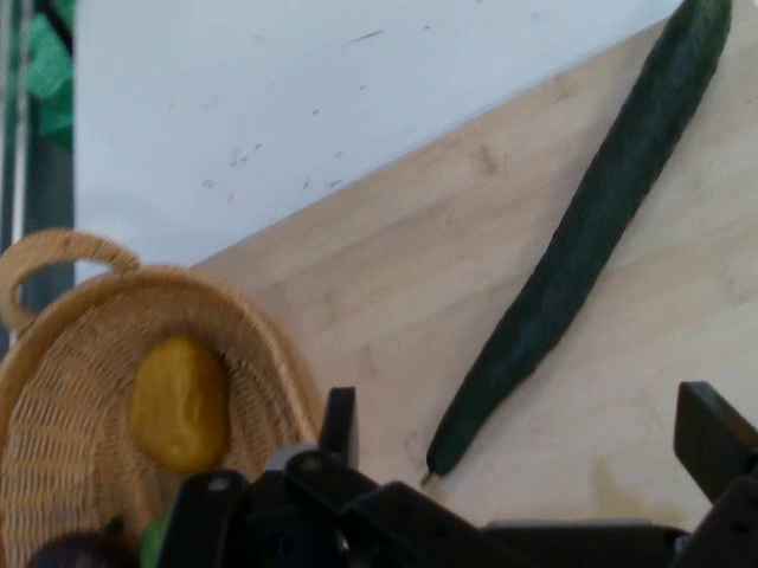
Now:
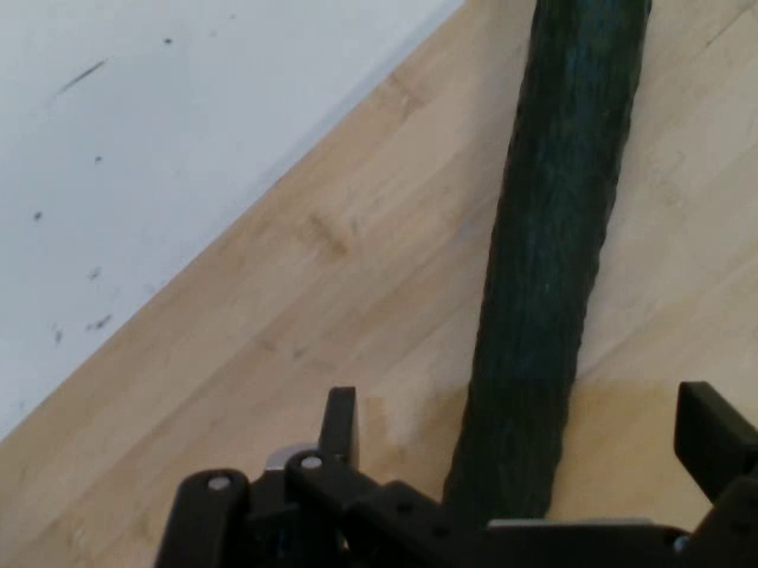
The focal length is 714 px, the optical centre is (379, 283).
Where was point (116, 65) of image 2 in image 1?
[391, 35]
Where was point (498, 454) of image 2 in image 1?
[548, 287]
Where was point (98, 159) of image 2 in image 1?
[364, 86]
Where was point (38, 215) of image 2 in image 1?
[315, 111]
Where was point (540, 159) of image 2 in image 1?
[623, 135]
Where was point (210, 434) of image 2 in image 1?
[383, 255]
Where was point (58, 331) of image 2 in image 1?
[307, 182]
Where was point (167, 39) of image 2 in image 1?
[427, 26]
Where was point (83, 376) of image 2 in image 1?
[319, 206]
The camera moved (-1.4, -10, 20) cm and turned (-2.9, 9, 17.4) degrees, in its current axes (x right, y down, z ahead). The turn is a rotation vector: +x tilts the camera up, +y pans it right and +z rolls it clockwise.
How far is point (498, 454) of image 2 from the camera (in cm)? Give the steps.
In image 1: (548, 287)
Lens distortion: small
Corrected for the turn = (548, 287) rotated by (2.9, -9, -17.4) degrees = (423, 219)
Shift in y = 219 - 454 = -235 px
Pixels from centre = 219 - 283 = -64 px
Depth = (focal length × move down - pixels from centre × move ahead) / shift = (714 × (-10) - (-64) × 20) / (-235) = (-7140 - (-1280)) / (-235) = -5860 / (-235) = 24.9 cm
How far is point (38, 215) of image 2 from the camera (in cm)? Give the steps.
In image 1: (315, 111)
Lens distortion: small
Corrected for the turn = (315, 111) rotated by (2.9, -9, -17.4) degrees = (142, 112)
Shift in x = 142 - 38 = 104 px
Pixels from centre = 142 - 379 = -237 px
Depth = (focal length × move right - pixels from centre × move ahead) / shift = (714 × (-1.4) - (-237) × 20) / 104 = (-999.6 - (-4740)) / 104 = 3740.4 / 104 = 36.0 cm
